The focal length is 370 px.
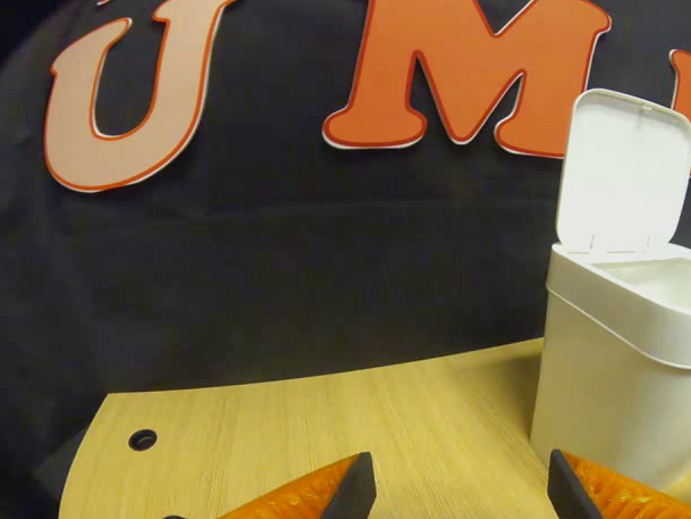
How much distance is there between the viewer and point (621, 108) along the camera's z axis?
247 millimetres

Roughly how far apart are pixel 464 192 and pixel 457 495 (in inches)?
15.83

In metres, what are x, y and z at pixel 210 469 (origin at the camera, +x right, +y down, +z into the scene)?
(-0.194, 0.276, 0.365)

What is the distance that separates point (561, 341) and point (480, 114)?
0.305 m

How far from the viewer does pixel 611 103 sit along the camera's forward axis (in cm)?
24.7

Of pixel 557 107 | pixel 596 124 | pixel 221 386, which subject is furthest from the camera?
pixel 221 386

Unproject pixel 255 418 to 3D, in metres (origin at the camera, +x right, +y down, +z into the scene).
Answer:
(-0.137, 0.235, 0.449)

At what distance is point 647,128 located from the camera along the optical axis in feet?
0.821

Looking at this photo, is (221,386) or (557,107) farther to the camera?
(221,386)

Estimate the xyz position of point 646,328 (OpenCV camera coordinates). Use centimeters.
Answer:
(18.4, 4.5, 16.4)

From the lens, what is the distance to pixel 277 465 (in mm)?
366

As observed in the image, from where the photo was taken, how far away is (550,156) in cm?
39.1

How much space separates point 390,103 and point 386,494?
478 millimetres

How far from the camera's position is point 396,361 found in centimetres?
54.4

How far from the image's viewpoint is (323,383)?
1.715 ft

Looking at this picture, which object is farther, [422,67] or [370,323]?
[370,323]

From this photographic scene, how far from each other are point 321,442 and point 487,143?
0.464 meters

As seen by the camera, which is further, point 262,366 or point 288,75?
point 262,366

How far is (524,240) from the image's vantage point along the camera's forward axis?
450mm

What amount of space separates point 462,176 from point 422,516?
0.437 m

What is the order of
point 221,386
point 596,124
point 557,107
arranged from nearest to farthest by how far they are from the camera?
point 596,124, point 557,107, point 221,386

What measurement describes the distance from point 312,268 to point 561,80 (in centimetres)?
41.1

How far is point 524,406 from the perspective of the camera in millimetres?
416
